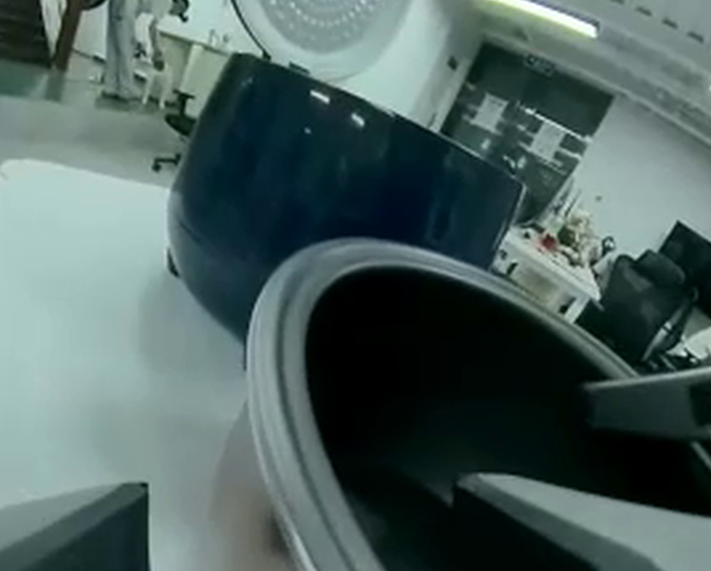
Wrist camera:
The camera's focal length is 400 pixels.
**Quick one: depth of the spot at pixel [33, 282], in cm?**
25.5 cm.

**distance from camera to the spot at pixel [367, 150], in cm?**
22.2 cm.

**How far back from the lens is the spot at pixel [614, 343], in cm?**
234.9 cm.

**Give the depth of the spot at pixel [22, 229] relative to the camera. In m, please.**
0.300 m.

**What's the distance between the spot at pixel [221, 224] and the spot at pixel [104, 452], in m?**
0.153 m.

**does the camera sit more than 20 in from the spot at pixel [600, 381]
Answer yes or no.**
No.

